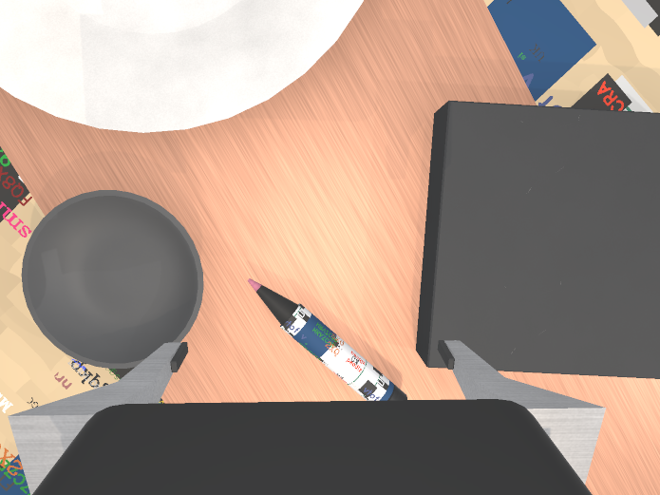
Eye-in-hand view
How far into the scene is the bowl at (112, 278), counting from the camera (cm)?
Approximately 22.4 cm
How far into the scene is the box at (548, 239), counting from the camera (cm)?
Approximately 20.2 cm
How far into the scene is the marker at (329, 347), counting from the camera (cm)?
Approximately 21.6 cm
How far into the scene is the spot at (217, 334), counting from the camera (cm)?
Approximately 23.2 cm
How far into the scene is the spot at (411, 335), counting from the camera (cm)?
Approximately 23.4 cm
